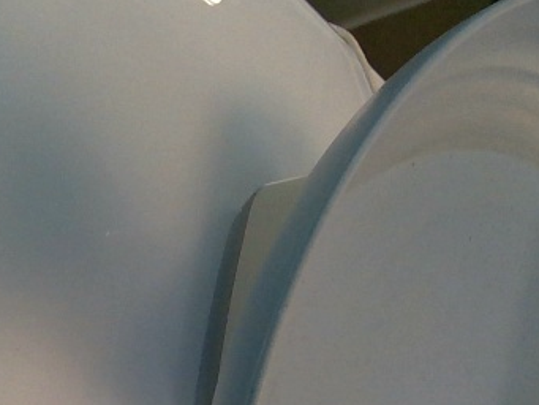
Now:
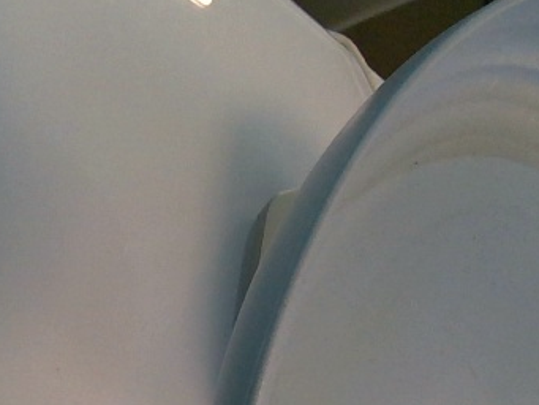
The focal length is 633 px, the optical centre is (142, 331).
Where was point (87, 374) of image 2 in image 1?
[62, 359]
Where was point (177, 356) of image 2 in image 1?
[157, 347]
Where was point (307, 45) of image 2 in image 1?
[307, 38]
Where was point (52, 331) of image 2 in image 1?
[28, 313]
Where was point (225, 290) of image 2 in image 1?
[210, 282]
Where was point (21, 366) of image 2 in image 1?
out of view
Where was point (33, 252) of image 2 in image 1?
[12, 231]
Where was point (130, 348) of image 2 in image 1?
[108, 336]
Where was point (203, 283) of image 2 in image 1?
[187, 274]
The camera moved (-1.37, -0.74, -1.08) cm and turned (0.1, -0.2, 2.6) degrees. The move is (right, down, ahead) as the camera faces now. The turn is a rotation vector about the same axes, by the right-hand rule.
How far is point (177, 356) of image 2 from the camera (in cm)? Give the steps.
Same point in image 1: (157, 347)
Lens distortion: small
Without the rotation = (157, 347) rotated by (-0.1, 0.2, -2.6) degrees = (160, 347)
Shift in x = 160 - 177 = -17 px
Pixels from centre = 160 - 142 = 18 px
Depth = (focal length * move right - pixels from centre * move ahead) / shift = (633 * (-1.37) - 18 * (-1.08)) / (-17) = (-867.21 - (-19.44)) / (-17) = -847.77 / (-17) = 49.9 cm
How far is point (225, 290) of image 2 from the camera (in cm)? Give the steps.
Same point in image 1: (210, 282)
Lens distortion: small
Without the rotation = (210, 282) rotated by (-0.1, 0.2, -2.6) degrees = (210, 280)
Shift in x = 210 - 225 = -15 px
Pixels from centre = 210 - 142 = 68 px
Depth = (focal length * move right - pixels from centre * move ahead) / shift = (633 * (-1.37) - 68 * (-1.08)) / (-15) = (-867.21 - (-73.44)) / (-15) = -793.77 / (-15) = 52.9 cm
